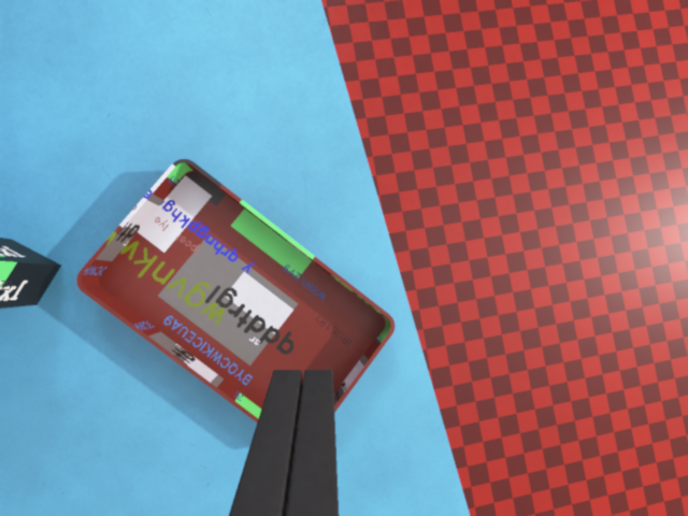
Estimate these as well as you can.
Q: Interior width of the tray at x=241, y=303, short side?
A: 65 mm
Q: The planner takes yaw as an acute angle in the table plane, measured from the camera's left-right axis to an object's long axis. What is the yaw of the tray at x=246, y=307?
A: 38°
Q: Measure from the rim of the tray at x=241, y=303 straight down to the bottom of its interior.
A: 14 mm
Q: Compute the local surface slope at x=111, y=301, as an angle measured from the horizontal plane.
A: 87°
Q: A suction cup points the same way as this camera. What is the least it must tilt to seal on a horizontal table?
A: 7°
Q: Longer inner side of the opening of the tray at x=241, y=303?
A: 114 mm
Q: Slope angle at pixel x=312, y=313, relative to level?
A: 0°
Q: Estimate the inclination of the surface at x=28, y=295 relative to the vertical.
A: 0°
